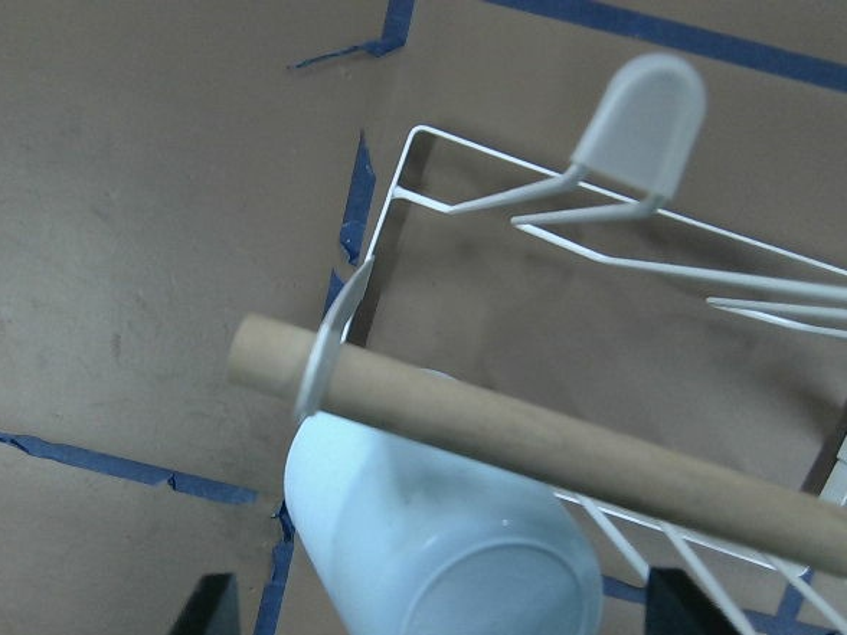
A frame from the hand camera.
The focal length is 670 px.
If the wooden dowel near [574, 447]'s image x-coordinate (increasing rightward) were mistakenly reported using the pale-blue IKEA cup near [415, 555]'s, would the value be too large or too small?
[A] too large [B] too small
[B]
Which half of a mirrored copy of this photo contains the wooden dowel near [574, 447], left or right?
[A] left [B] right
[A]
